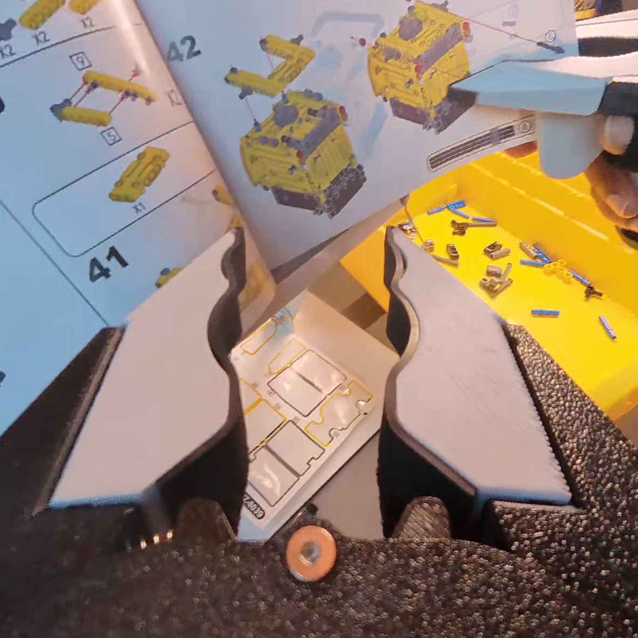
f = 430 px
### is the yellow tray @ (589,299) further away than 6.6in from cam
yep

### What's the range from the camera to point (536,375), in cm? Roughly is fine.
8cm

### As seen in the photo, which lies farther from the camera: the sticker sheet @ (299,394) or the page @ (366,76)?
the sticker sheet

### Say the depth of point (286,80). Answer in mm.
175mm

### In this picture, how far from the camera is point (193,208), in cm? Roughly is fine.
15cm

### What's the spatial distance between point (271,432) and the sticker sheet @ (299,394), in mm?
37mm

